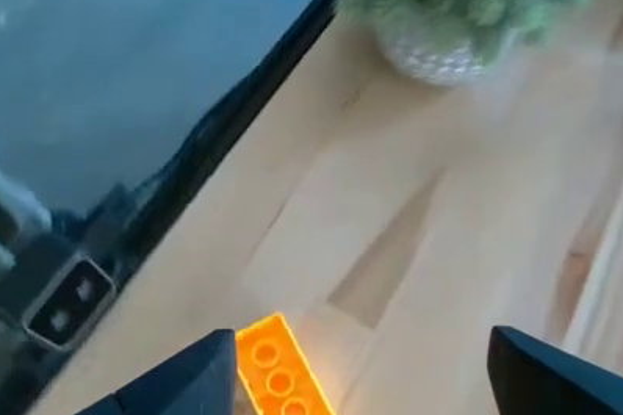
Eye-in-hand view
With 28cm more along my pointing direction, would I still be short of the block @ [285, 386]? No.
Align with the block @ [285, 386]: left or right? Left.
